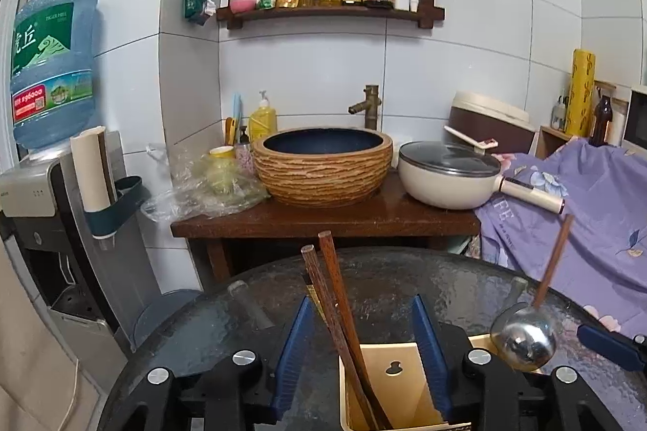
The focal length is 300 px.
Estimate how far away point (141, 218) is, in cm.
70.1
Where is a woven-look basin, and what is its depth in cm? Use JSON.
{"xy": [305, 166], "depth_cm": 65.5}
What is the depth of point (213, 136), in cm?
91.4
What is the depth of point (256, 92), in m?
0.95
